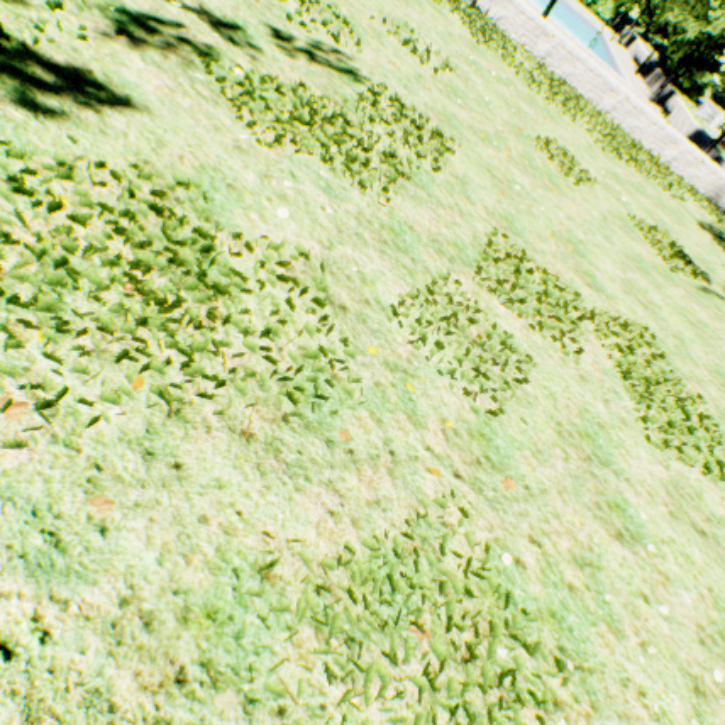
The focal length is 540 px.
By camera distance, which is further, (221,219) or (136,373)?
(221,219)

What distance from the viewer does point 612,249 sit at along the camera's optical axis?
871cm

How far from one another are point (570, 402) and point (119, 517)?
408 centimetres

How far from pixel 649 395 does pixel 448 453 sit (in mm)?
3532

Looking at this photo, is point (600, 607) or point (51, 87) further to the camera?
point (51, 87)

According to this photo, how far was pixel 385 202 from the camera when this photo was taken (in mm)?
5596

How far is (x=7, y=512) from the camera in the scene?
7.79 feet

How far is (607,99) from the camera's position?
1584 centimetres

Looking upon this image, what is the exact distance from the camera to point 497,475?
3.98m

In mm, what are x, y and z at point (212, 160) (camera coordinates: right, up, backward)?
(-1223, 1669, -4695)

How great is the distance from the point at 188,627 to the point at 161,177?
322 centimetres

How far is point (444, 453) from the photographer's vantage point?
12.7 feet

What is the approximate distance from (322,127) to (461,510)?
438 cm

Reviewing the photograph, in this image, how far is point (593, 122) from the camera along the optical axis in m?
14.3

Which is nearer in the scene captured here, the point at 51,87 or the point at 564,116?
the point at 51,87

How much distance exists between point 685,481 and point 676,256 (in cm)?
682

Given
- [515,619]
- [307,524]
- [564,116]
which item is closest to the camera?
[307,524]

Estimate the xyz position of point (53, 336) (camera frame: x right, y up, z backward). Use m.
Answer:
(-1.59, 0.13, -2.95)

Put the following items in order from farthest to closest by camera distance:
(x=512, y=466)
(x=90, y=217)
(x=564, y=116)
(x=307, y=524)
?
(x=564, y=116) > (x=512, y=466) > (x=90, y=217) > (x=307, y=524)

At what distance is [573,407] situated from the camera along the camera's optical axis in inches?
201

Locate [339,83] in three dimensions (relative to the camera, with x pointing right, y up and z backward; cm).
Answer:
(-26, 353, -711)

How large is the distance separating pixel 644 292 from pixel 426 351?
5498 mm

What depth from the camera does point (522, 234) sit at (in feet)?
23.4
